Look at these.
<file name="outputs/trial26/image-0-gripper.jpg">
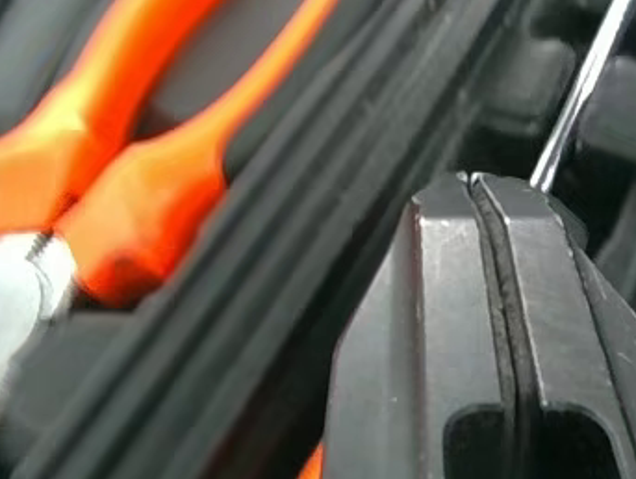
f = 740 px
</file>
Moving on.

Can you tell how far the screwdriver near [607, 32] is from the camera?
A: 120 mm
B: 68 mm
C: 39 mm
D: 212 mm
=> A
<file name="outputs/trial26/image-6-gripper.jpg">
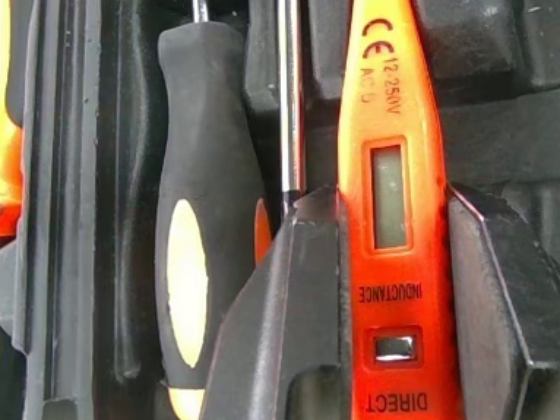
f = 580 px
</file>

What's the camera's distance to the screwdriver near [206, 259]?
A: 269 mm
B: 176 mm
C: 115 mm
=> C
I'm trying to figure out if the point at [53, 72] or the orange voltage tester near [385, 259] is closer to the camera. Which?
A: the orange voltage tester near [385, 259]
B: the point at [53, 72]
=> A
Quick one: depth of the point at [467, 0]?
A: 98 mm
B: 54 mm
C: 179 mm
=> A
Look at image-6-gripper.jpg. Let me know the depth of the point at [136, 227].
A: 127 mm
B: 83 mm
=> A
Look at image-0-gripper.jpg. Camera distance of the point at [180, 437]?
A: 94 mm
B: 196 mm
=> A
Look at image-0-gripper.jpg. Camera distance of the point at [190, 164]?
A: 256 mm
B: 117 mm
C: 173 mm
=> B
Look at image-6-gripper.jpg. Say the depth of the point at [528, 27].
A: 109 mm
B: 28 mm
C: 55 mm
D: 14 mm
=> A
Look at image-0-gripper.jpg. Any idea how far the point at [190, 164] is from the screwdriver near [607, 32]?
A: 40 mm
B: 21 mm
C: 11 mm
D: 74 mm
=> D
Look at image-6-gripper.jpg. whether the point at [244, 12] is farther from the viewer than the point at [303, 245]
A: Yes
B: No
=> A
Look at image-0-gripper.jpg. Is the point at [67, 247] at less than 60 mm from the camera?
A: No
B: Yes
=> A
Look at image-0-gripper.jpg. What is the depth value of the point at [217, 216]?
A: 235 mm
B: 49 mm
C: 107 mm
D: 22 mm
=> C
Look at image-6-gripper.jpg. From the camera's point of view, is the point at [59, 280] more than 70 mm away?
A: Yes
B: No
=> A
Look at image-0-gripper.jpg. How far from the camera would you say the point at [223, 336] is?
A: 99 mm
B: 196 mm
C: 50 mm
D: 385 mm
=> A
